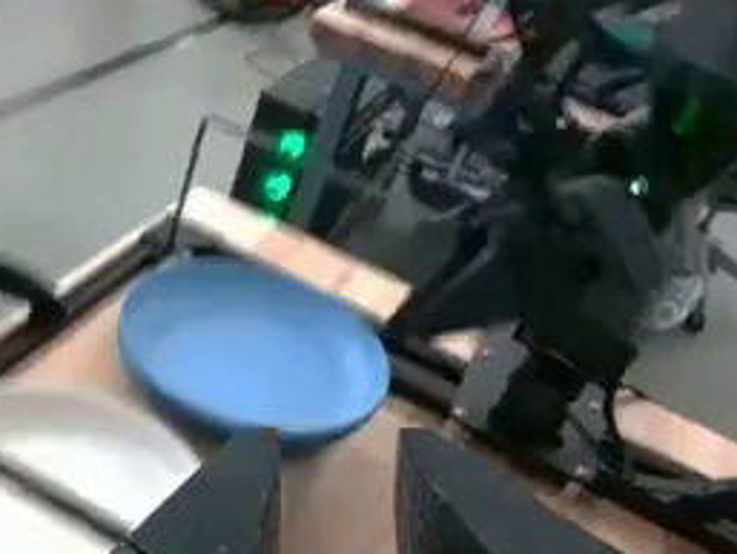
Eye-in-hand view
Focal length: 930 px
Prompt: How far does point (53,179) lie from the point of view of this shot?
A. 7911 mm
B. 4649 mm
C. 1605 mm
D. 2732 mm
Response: D

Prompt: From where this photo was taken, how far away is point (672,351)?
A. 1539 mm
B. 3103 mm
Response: B

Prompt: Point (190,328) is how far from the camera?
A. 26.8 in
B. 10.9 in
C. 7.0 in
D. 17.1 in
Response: A

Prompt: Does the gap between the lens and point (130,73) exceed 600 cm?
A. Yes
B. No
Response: B

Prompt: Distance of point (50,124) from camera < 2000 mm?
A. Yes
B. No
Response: B

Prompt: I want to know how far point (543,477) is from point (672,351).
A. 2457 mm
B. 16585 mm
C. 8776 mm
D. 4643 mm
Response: A

